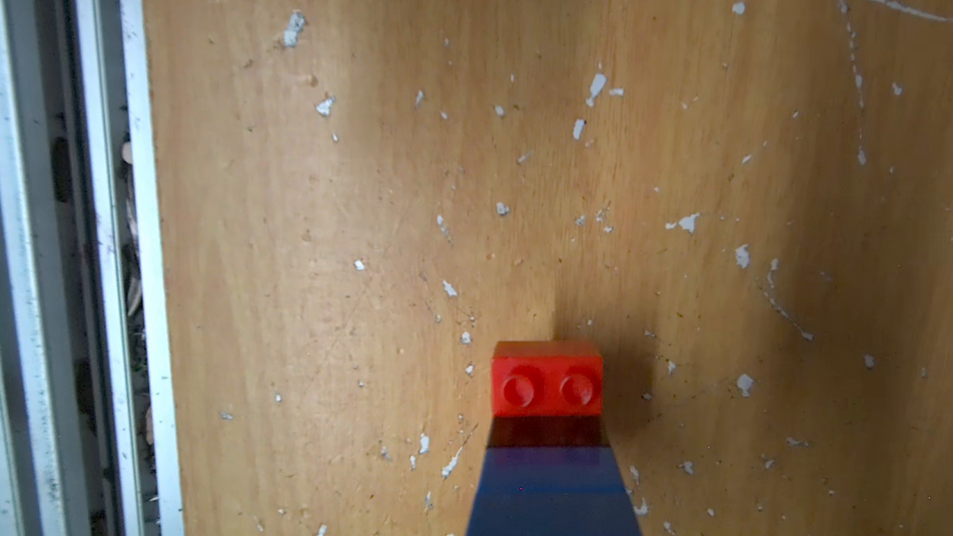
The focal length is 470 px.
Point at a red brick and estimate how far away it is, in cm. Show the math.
Pixel: (547, 378)
Opposite edges: (490, 379), (602, 378)
Size in the image = sqrt((602 - 490)^2 + (379 - 378)^2) = 112 px
True size: about 2.9 cm
Depth = focal length * true size / size in the image = 470 * 2.9 / 112 = 12.2 cm
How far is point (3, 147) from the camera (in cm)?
17.1
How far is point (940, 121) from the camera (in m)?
0.18
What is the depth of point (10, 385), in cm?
18.6
